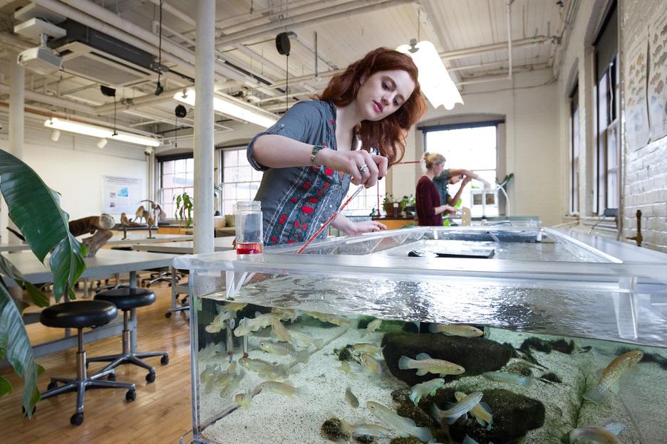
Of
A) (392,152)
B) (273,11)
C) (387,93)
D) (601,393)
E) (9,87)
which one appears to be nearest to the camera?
(601,393)

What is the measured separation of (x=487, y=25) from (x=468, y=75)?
5.99 feet

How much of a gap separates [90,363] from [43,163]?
843 centimetres

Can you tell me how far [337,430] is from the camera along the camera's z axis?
1.99 ft

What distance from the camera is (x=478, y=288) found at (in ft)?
2.05

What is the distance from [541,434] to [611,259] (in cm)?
39

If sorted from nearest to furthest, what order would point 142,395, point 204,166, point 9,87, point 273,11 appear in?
1. point 142,395
2. point 204,166
3. point 273,11
4. point 9,87

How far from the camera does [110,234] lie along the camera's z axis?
9.30ft

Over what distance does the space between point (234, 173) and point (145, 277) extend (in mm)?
4110

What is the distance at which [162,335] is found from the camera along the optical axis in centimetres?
336

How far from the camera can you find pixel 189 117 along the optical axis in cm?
899

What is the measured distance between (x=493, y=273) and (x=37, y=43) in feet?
22.2

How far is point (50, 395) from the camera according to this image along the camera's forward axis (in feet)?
6.96

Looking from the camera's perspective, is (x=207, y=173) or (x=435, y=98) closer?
(x=435, y=98)

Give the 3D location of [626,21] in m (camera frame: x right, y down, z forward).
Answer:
(2.05, -1.40, 2.67)

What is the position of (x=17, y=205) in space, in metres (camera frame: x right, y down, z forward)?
(-0.69, -0.03, 0.83)

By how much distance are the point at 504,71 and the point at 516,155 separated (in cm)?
153

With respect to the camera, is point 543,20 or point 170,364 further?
point 543,20

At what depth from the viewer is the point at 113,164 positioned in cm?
1045

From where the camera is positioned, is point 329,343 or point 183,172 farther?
point 183,172

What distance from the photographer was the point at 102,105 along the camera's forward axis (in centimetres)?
774

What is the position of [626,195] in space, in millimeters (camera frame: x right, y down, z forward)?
(2075, -190, 2703)

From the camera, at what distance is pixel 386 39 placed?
5.59 metres
